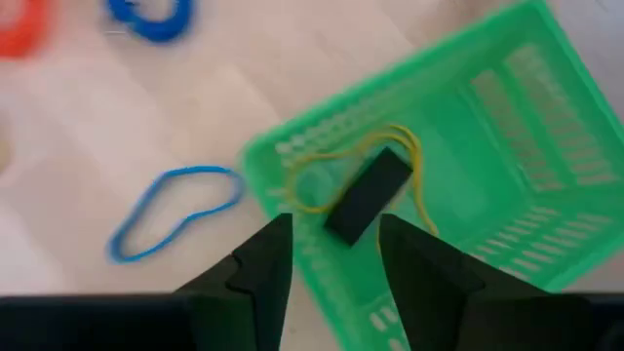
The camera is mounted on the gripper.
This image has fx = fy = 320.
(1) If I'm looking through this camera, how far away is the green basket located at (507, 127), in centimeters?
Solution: 18.3 cm
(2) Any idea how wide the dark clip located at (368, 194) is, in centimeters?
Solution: 2.2 cm
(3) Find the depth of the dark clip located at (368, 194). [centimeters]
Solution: 17.4 cm
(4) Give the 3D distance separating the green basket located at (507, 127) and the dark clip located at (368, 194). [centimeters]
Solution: 9.2 cm
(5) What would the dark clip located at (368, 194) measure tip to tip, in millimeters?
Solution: 57 mm
